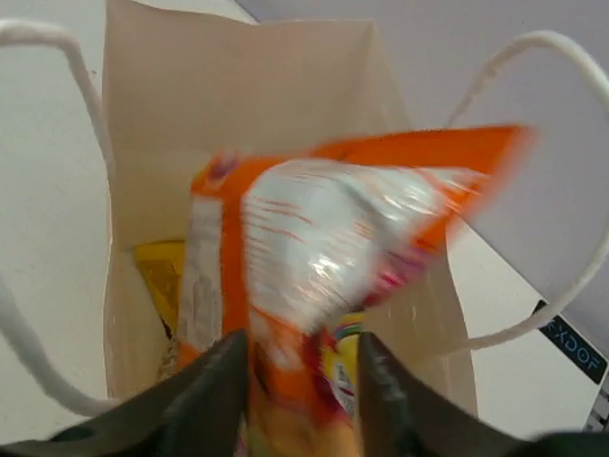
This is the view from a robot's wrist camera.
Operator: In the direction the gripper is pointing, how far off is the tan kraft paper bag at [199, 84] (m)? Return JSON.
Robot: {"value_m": 0.127}
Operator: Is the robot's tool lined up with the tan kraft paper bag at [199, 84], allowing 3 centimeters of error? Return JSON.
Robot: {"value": false}
